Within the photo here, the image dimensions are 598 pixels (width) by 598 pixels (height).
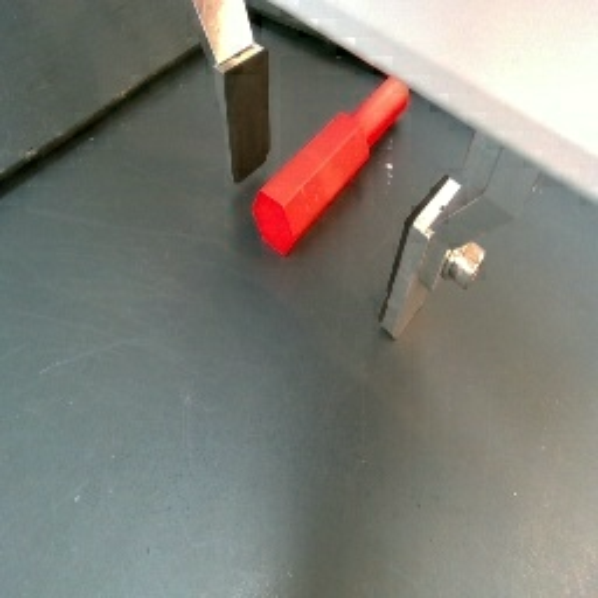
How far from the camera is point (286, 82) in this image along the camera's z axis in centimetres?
22.0

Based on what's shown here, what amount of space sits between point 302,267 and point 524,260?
91mm

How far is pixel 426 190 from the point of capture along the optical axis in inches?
6.71

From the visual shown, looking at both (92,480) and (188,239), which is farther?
(188,239)

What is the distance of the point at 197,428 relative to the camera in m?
0.115

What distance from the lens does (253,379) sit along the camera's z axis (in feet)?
0.403

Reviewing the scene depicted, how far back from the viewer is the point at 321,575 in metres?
0.095

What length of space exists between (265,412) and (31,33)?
18.0 centimetres

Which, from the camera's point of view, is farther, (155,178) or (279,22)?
(279,22)

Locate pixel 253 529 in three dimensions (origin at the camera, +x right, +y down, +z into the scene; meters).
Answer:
(-0.011, 0.047, 0.100)

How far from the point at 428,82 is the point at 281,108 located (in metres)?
0.147

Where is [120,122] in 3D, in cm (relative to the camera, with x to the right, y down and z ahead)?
(-9.5, -7.4, 20.1)

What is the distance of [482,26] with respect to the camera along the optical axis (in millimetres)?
62

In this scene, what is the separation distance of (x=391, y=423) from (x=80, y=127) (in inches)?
7.34

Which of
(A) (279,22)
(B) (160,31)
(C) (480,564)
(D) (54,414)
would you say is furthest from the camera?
(A) (279,22)

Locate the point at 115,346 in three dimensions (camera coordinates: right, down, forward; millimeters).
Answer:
(-63, 12, 129)

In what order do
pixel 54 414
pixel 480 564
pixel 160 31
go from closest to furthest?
pixel 480 564
pixel 54 414
pixel 160 31

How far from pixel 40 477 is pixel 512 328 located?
0.160 metres

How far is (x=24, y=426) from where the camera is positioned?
115 millimetres

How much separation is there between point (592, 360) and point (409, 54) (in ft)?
0.361

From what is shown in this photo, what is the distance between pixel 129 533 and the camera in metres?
0.100

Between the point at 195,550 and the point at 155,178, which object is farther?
the point at 155,178

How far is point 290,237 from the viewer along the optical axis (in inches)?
5.52
